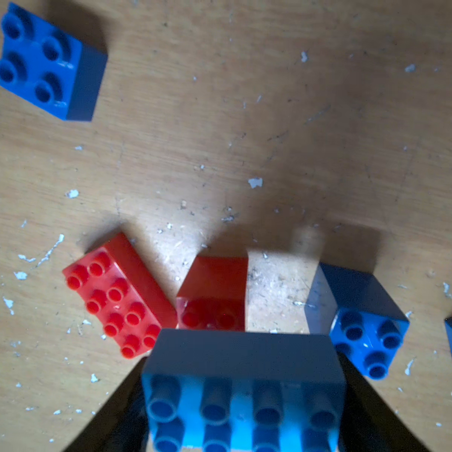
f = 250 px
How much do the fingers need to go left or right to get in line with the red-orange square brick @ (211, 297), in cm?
Probably 1.0 cm to the left.
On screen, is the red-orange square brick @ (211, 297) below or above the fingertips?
The red-orange square brick @ (211, 297) appears above the fingertips in the image.
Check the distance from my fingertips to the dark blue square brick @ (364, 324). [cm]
It measures 5.7 cm.
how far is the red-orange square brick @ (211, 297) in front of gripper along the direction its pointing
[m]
About 0.025 m, forward only.
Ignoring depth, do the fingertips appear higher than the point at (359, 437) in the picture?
Yes.
